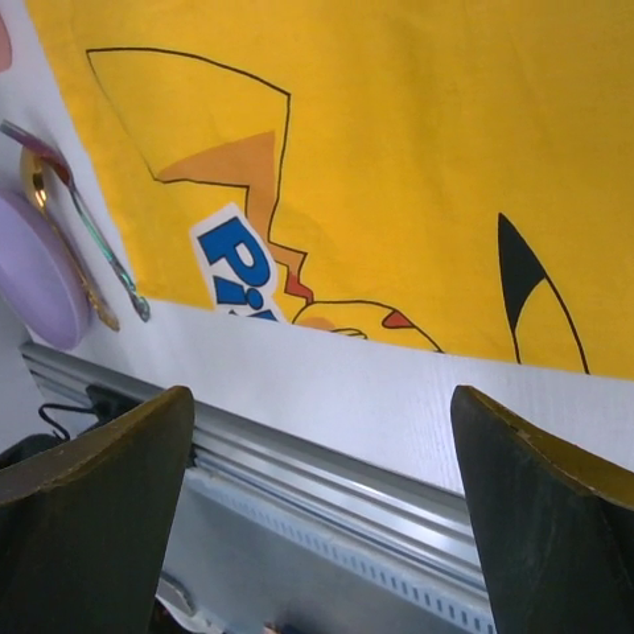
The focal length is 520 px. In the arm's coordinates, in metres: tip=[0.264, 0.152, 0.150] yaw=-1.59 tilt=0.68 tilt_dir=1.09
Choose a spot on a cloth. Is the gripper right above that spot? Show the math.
Cloth: pixel (509, 181)
Where the gripper would land: (496, 234)
Error right in the image: about 0.002 m
Error up in the image: about 0.026 m
Image right, in the arm's axes = (cos(yaw), sin(yaw)) = (cos(-1.59), sin(-1.59)) = (-0.019, -1.000)
Image up, in the arm's axes = (-sin(yaw), cos(yaw)) = (1.000, -0.019)
Move = error right * image right + error up * image up = 0.002 * (-0.019, -1.000) + 0.026 * (1.000, -0.019) = (0.026, -0.002) m
Target = tip + move = (0.264, 0.152) + (0.026, -0.002) = (0.290, 0.150) m
Distance to move = sqrt(0.026^2 + (-0.002)^2) = 0.026 m
Lined up (within 0.02 m)? 0.026 >= 0.02, so no
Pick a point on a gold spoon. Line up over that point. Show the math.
Gold spoon: pixel (31, 161)
Where the gripper would land: (496, 234)
Error right in the image: about -0.425 m
Error up in the image: about -0.042 m (measured in the arm's xy plane; from this camera angle, the point appears above the landing spot)
Image right, in the arm's axes = (cos(yaw), sin(yaw)) = (cos(-1.59), sin(-1.59)) = (-0.019, -1.000)
Image up, in the arm's axes = (-sin(yaw), cos(yaw)) = (1.000, -0.019)
Move = error right * image right + error up * image up = -0.425 * (-0.019, -1.000) + (-0.042) * (1.000, -0.019) = (-0.034, 0.426) m
Target = tip + move = (0.264, 0.152) + (-0.034, 0.426) = (0.230, 0.578) m
Distance to move = sqrt((-0.034)^2 + 0.426^2) = 0.427 m
Lined up to begin with (within 0.02 m)? 0.427 >= 0.02, so no
